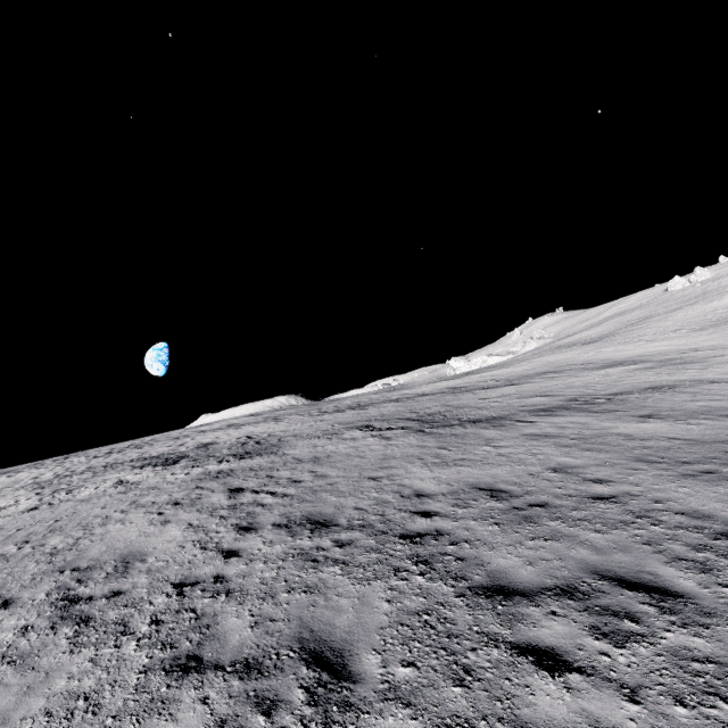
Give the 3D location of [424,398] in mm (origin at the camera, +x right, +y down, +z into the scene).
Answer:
(5355, 3053, 32031)

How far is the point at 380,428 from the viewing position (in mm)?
20297

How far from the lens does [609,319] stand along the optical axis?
240 feet

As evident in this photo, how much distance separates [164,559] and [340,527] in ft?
12.3

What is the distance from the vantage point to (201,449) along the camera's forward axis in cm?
2506

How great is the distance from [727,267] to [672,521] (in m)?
92.5

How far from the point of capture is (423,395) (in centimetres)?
3534

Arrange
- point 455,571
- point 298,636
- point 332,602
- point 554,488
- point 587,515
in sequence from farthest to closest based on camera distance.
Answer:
1. point 554,488
2. point 587,515
3. point 455,571
4. point 332,602
5. point 298,636

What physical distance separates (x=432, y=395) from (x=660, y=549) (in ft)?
92.7

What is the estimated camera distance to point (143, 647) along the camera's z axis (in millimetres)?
4949

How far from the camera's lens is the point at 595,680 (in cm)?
353

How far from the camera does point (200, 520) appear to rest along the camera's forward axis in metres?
9.71

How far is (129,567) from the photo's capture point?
7.55 meters

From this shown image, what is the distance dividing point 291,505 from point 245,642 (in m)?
4.99

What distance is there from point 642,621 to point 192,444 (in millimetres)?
32013

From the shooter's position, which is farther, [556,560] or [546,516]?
[546,516]

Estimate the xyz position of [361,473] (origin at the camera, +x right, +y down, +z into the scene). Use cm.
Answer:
(-9, 355, 1178)

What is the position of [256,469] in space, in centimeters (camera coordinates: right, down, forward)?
(-441, 432, 1495)

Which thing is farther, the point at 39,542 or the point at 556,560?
the point at 39,542

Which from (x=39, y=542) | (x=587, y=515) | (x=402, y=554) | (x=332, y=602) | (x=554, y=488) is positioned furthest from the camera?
(x=39, y=542)

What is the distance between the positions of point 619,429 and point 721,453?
353cm

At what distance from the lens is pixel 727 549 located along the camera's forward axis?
530 centimetres
